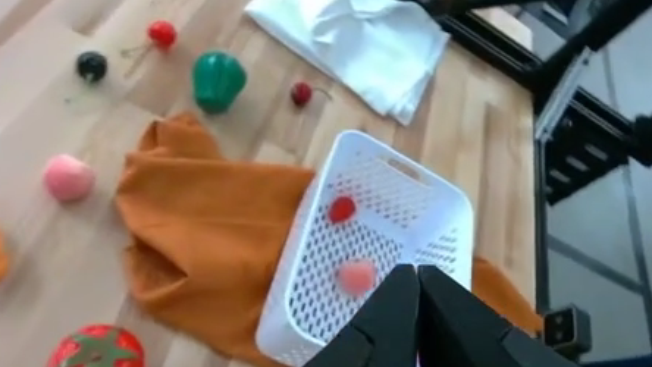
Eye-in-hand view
Question: What's the distance from my viewpoint to the surface at [110, 185]?
a: 402 mm b: 574 mm c: 281 mm d: 819 mm
Answer: a

Question: Determine whether the surface at [284, 57] is positioned at a distance of less than 300 mm from the camera.
a: Yes b: No
Answer: b

Question: How much distance separates the camera from the surface at [369, 124]?
a: 168 mm b: 565 mm c: 308 mm d: 1035 mm
Answer: b

Question: From where this photo was taken, how far away is the surface at [253, 15]?
a: 562 mm b: 2561 mm c: 1200 mm
Answer: a

